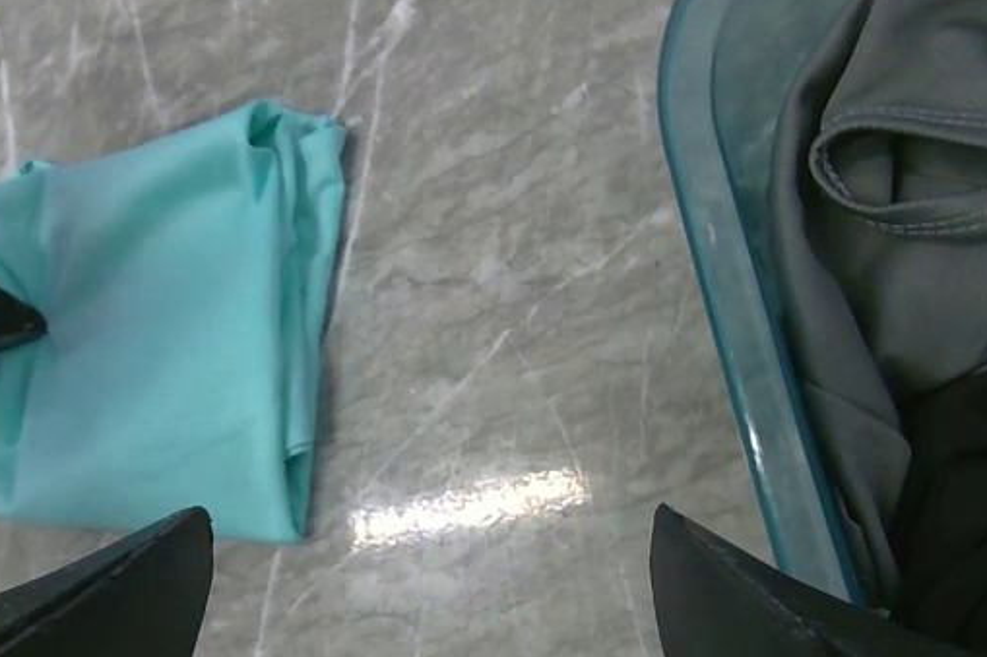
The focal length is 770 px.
Depth-wise, along the approach, the cloth at (173,256) lies in front of the fingers by 20.9 centimeters.
The lateral offset of the rigid blue-green plastic tub at (741,31) from the gripper fingertips is 8.5 centimeters right.
To be in line with the cloth at (173,256), the fingertips should slide 12.7 centimeters left.
